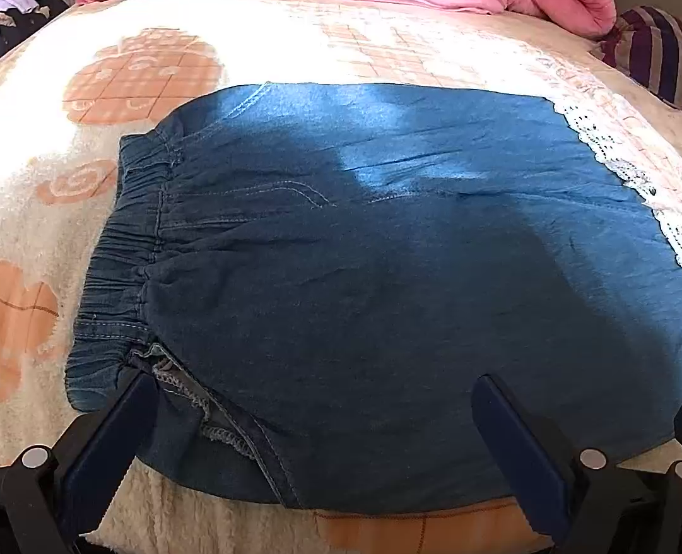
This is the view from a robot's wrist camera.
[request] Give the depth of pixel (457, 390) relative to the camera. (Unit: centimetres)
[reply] Around 17.3 cm
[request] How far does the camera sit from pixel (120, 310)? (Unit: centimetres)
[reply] Around 15.9 cm
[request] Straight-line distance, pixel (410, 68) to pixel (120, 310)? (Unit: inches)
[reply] Around 16.7 in
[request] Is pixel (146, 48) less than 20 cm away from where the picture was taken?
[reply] Nope
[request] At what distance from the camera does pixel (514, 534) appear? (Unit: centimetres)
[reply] Around 14.7 cm
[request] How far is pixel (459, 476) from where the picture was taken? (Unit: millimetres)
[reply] Around 150 mm
